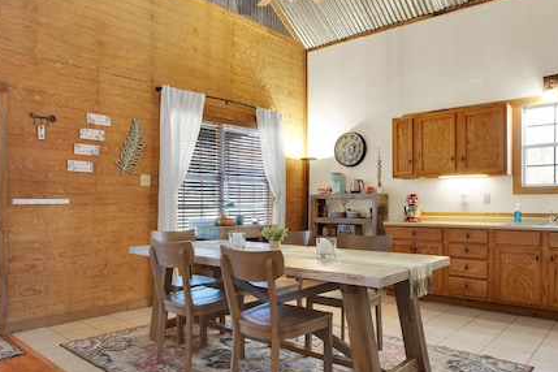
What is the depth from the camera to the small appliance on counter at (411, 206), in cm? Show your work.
Edges: (412, 193), (412, 222)
Actual size across the line of sight ≈ 38.0 cm
Size in pixels = 222 - 193 = 29 px
Focal length ≈ 440 px
Distance from the camera = focal length · actual size / size in pixels = 440 · 38.0 / 29 = 576.6 cm
